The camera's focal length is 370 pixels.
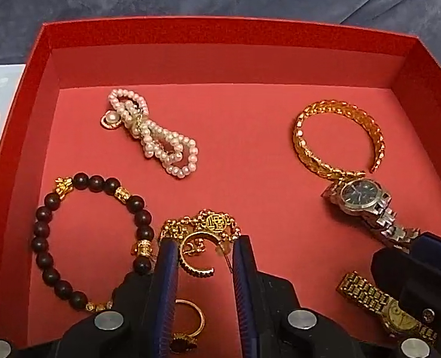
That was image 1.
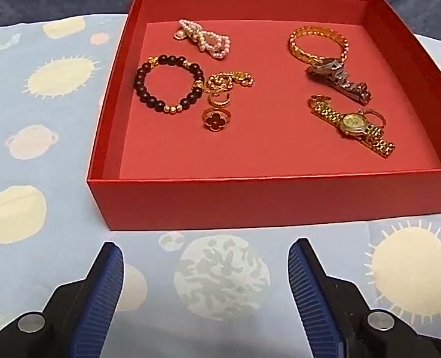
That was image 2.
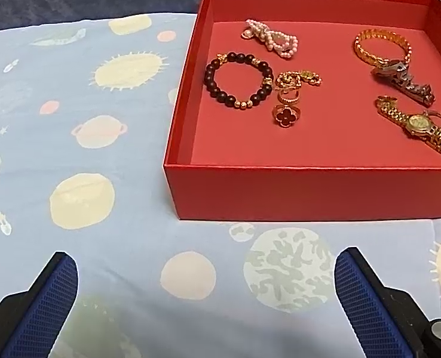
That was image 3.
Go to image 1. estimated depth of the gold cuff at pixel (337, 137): 21.5 cm
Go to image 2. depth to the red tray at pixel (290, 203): 19.5 cm
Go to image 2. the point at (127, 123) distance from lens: 25.8 cm
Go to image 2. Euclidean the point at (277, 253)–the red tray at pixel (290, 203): 3.2 cm
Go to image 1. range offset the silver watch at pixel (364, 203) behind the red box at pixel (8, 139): 4.1 cm
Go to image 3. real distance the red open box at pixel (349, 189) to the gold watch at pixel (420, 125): 10.9 cm
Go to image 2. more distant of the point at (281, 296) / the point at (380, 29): the point at (380, 29)
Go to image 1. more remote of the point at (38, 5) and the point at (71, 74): the point at (38, 5)
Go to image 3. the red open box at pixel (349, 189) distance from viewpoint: 18.4 cm
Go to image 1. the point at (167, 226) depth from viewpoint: 16.8 cm
